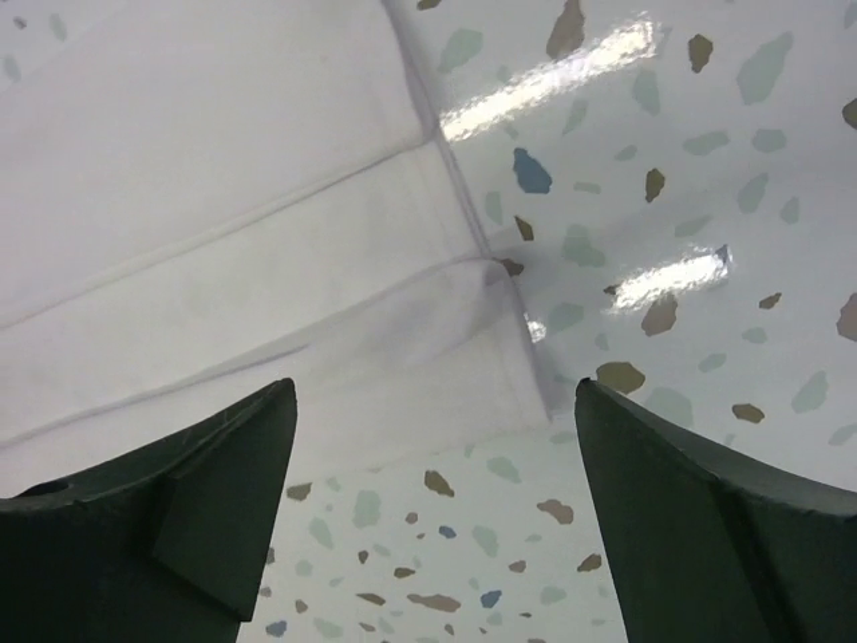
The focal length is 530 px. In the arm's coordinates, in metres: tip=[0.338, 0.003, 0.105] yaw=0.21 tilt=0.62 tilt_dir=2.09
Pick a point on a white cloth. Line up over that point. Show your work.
White cloth: pixel (192, 117)
Going straight down, the gripper lands at: (482, 308)
Offset right in the picture ~ -0.134 m
Offset up in the picture ~ 0.085 m
Picture right, in the arm's axes = (cos(yaw), sin(yaw)) = (cos(0.21), sin(0.21)) = (0.978, 0.208)
Picture up, in the arm's axes = (-sin(yaw), cos(yaw)) = (-0.208, 0.978)
Move = offset right * picture right + offset up * picture up = -0.134 * (0.978, 0.208) + 0.085 * (-0.208, 0.978) = (-0.149, 0.055) m
Goal = tip + move = (0.338, 0.003) + (-0.149, 0.055) = (0.189, 0.058) m
Distance to move = sqrt((-0.149)**2 + 0.055**2) = 0.159 m
Lined up before the move (within 0.02 m)? 0.159 >= 0.02, so no
